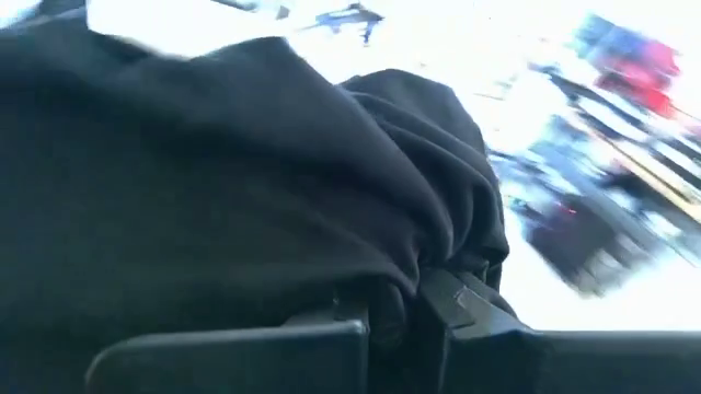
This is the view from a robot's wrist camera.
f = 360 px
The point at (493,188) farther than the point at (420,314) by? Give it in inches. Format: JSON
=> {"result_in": 1.0}
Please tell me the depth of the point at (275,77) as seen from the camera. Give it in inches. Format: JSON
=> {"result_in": 3.6}
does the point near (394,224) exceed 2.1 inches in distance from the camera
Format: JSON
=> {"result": true}
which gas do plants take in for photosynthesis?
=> Carbon dioxide
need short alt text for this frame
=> Dark cloth at a gripper, blurred background
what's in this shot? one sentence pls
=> A close-up of bunched dark fabric at the gripper's dark jaws, with a bright, motion-blurred background of mixed items including something red at the upper right.
